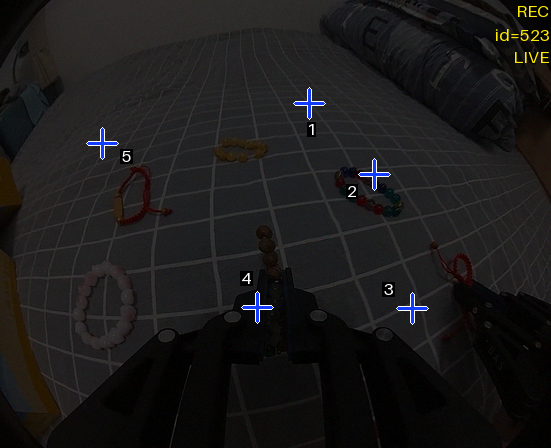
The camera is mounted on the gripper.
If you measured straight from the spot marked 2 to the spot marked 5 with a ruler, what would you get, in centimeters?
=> 42.4
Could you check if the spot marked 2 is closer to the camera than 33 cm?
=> yes
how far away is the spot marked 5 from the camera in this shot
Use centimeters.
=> 25.8
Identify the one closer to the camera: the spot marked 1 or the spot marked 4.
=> spot marked 4
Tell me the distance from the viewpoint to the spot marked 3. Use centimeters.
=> 13.3
